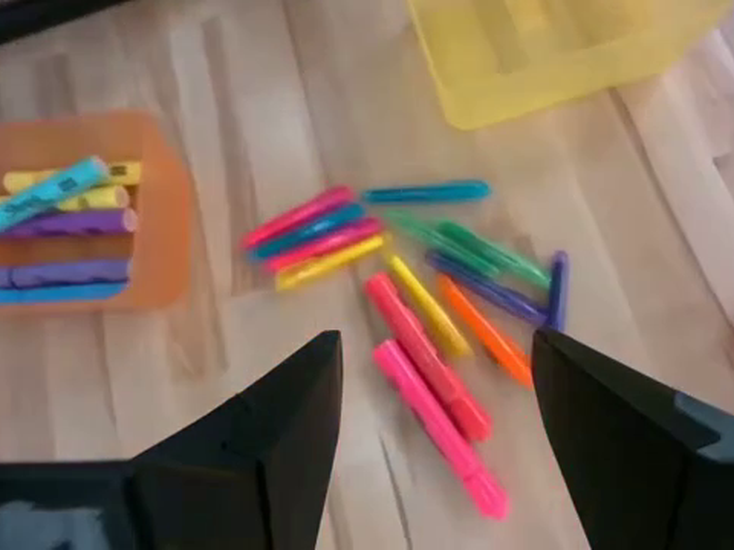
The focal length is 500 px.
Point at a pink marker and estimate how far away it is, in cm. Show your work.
Location: (488, 495)
Edge pixels: (381, 346), (503, 517)
Apparent size = √((503 - 381)² + (517 - 346)²) = 210 px
Physical size ≈ 12.3 cm
Depth = focal length × physical size / apparent size = 500 × 12.3 / 210 = 29.3 cm
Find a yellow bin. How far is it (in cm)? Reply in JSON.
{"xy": [535, 74], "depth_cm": 30.6}
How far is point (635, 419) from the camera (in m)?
0.071
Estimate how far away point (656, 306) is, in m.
0.313
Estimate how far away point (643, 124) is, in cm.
34.1
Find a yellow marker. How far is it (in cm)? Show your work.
Location: (457, 349)
Edge pixels: (390, 254), (464, 355)
Apparent size = √((464 - 390)² + (355 - 254)²) = 125 px
Physical size ≈ 8.3 cm
Depth = focal length × physical size / apparent size = 500 × 8.3 / 125 = 33.2 cm
